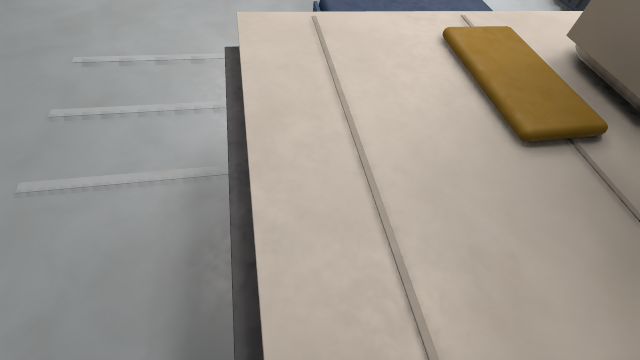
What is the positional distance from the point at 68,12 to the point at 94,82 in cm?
90.9

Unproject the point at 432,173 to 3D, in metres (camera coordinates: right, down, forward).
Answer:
(0.248, -0.014, 0.732)

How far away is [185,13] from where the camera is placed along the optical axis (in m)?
2.547

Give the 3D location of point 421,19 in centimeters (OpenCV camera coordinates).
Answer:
(35.6, -56.4, 116.6)

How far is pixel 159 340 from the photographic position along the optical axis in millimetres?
1179

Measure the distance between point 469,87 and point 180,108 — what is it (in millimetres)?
1559

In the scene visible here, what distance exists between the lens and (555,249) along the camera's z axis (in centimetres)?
64.1

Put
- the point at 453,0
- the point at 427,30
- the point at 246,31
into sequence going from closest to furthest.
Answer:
the point at 246,31, the point at 427,30, the point at 453,0

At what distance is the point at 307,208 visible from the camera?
2.126ft

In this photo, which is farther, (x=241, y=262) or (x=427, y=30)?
(x=427, y=30)

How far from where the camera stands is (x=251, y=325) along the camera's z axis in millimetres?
584

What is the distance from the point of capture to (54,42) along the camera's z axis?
2180 mm

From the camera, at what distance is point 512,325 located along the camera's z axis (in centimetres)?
54.5

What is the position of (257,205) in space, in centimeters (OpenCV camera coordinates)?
(-12.1, 4.9, 64.2)

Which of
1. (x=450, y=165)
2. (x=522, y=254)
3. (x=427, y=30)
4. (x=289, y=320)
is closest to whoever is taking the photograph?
(x=289, y=320)

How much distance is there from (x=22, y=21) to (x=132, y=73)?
1018 millimetres

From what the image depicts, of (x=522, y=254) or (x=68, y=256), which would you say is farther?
(x=68, y=256)

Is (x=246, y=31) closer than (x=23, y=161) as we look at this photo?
Yes

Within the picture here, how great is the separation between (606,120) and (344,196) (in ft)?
2.597

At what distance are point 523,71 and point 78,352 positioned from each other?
1678 mm

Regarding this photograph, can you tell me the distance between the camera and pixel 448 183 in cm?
71.9

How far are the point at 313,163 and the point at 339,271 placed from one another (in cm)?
24.6

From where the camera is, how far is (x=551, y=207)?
70.3cm
